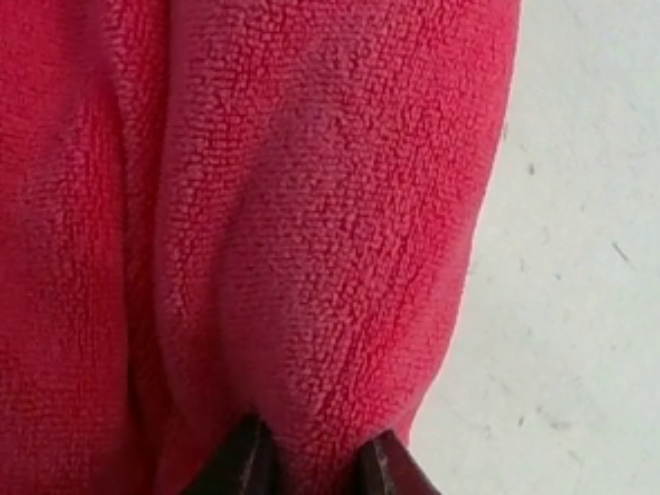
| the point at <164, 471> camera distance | 15 cm |
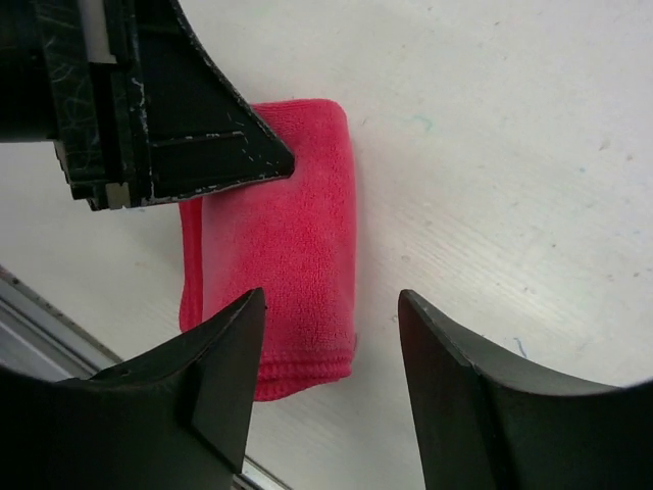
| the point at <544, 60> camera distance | 24 cm |
